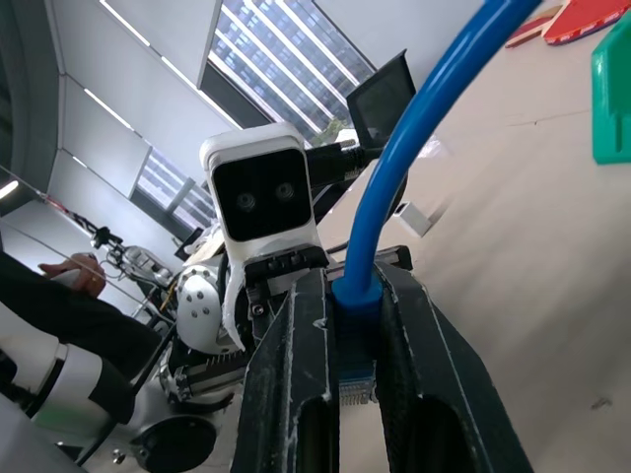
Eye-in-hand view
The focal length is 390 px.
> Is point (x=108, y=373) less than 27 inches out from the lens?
Yes
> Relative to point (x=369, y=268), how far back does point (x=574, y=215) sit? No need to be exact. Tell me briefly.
About 7 inches.
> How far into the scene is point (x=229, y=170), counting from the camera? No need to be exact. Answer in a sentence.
It's about 7 inches away.
